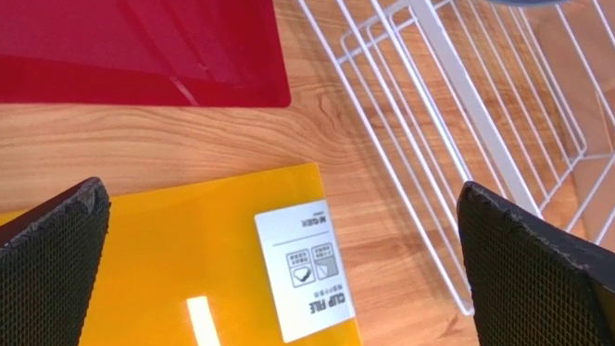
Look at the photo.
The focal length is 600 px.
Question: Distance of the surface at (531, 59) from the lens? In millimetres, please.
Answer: 604

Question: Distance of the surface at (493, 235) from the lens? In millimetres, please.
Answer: 126

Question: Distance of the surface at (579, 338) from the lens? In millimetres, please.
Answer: 91

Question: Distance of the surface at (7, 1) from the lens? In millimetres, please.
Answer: 286

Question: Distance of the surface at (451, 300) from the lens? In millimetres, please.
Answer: 450

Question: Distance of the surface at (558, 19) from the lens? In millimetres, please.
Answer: 614

